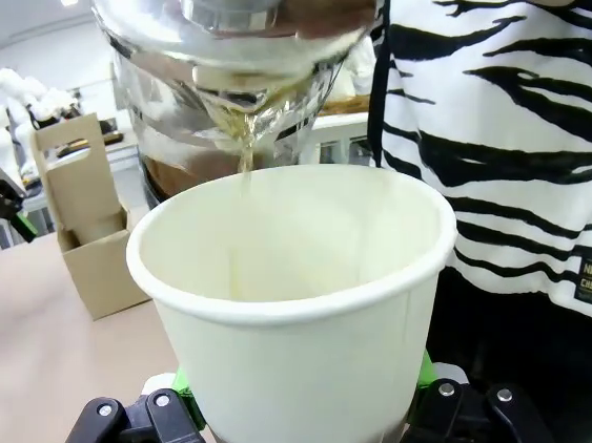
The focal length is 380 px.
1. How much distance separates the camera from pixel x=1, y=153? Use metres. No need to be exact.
It's 1.54 m away.
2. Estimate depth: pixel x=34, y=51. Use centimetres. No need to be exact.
Approximately 473 cm.
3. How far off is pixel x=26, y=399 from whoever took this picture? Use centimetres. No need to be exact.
27 cm from the camera.
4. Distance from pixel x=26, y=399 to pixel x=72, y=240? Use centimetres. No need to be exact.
Straight line: 24 cm.
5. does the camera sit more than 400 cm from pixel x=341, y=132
No
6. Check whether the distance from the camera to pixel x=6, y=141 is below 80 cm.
No
